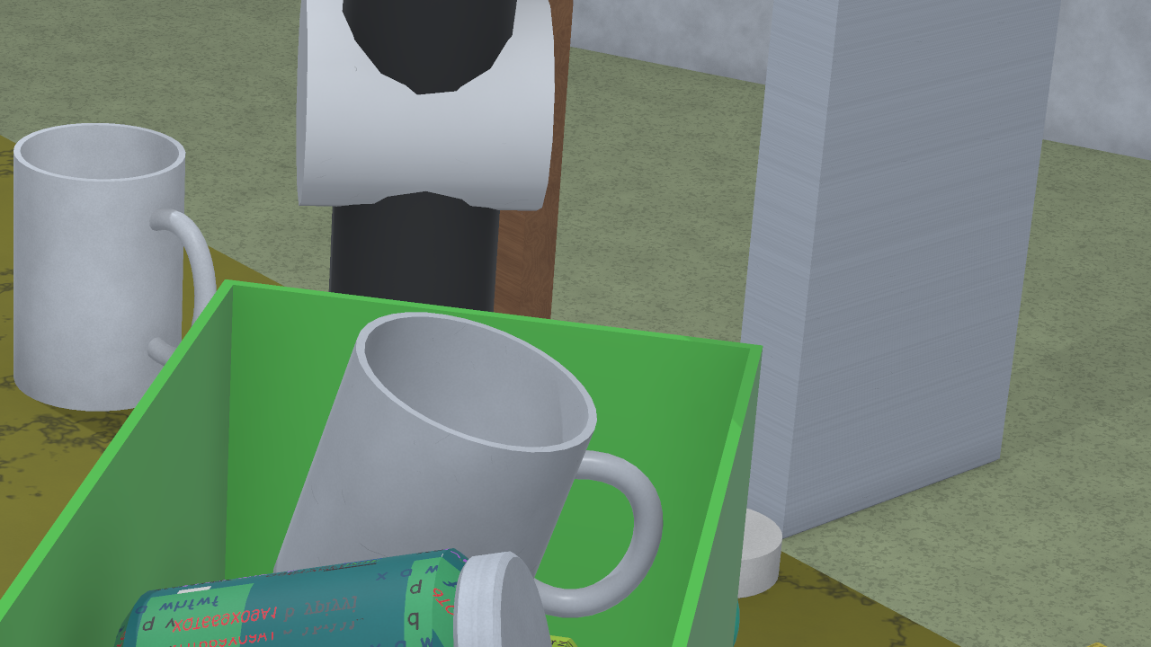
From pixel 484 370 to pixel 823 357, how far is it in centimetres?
226.5

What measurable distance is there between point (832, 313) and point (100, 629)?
234.1 cm

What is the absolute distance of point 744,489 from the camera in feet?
3.703

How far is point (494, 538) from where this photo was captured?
1.034 m

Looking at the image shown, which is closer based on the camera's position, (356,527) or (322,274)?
(356,527)

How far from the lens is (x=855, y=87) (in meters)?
3.224

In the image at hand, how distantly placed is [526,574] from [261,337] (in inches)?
8.17

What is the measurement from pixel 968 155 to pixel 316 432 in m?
2.291

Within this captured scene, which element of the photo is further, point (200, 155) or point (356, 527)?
point (200, 155)

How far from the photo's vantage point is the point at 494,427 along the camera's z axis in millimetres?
1099

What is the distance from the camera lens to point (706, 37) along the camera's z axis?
15.924 feet

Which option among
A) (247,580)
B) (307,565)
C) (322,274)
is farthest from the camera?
(322,274)

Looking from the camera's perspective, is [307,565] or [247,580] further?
[307,565]

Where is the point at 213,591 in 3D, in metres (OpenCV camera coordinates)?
(-0.113, 0.084, 0.984)

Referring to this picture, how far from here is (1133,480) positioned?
360.5cm

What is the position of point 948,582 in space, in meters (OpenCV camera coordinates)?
(0.396, 0.276, 3.336)

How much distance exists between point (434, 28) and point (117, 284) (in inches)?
10.08

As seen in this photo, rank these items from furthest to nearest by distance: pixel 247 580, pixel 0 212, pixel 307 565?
pixel 0 212 > pixel 307 565 > pixel 247 580

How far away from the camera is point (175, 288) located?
1452 mm

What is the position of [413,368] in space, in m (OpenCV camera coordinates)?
(-0.056, 0.016, 1.088)

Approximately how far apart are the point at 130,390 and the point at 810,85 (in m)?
1.844

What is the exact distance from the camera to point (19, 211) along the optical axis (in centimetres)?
142.8

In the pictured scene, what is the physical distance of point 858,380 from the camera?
3.393 m
